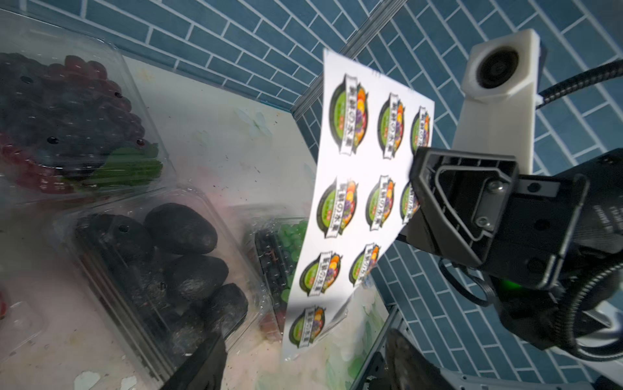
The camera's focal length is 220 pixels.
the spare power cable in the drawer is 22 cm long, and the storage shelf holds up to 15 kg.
What's the z-distance of the spot at pixel column 213, row 239 from the camera, in centimeters?

28.9

Need depth of the spot at pixel column 343, row 351 from the camera. (in centimeters)

45.6

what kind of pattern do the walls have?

blue brick-style tiles

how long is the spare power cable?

the spare power cable is 22 cm long.

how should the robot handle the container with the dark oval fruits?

gently, by its sides, without squeezing

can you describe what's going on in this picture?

a robot arm is holding up a white sheet of round, colorful stickers over a worktop with clear plastic containers of produce, next to blue tiled walls.

Give the depth of the spot at pixel column 307, row 289 relative to the camera. (in centimeters)

9.5

Compute the depth of the sheet at column 357, row 189 in camera coordinates. (in centimeters)

8.5

